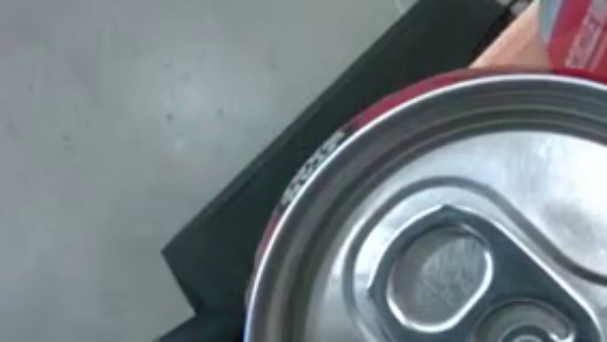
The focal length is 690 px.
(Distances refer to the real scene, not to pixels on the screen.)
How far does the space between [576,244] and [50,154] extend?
1.362 m

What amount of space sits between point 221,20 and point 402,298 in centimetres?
132.2

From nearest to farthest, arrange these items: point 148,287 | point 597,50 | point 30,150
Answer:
point 597,50 → point 148,287 → point 30,150

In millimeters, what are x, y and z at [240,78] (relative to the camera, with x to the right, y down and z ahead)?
(-107, -168, 1306)

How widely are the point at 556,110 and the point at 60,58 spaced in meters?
1.422

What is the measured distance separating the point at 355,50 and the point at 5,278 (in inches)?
28.43

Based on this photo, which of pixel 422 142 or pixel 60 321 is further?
pixel 60 321

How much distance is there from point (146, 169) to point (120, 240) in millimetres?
130

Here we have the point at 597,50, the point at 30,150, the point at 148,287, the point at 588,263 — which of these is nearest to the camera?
the point at 588,263

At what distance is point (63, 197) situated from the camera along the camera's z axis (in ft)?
4.318

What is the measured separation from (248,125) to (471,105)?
3.971 feet

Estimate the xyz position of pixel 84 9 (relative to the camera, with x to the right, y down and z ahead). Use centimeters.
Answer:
(-40.3, -30.5, 141.8)

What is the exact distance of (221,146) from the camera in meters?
1.276

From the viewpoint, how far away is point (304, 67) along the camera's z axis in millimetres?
1282

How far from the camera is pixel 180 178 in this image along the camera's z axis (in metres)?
1.276

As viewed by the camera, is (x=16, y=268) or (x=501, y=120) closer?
(x=501, y=120)

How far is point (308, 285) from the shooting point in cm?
7.4

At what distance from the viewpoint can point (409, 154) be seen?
2.87 inches

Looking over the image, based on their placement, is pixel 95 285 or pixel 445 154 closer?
pixel 445 154

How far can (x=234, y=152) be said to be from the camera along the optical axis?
1.266 metres

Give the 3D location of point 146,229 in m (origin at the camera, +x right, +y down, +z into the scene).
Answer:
(-0.262, 0.102, 1.263)

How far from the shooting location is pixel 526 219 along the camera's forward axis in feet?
0.226

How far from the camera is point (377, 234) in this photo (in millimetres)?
72
